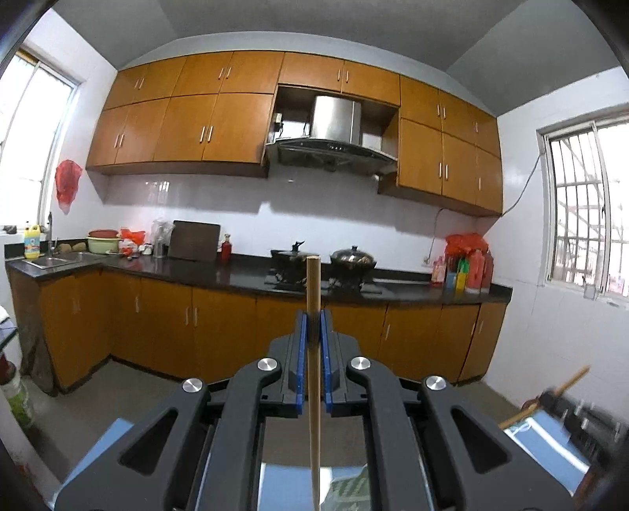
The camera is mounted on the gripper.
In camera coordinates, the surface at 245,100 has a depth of 1.38 m.
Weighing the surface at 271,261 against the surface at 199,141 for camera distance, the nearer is the surface at 199,141.
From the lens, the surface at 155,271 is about 1.28 m away.
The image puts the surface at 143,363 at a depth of 1.26 m.
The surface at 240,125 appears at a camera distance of 1.40 m.
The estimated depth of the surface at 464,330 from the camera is 1.48 m.
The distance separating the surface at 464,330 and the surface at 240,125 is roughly 2.13 m.
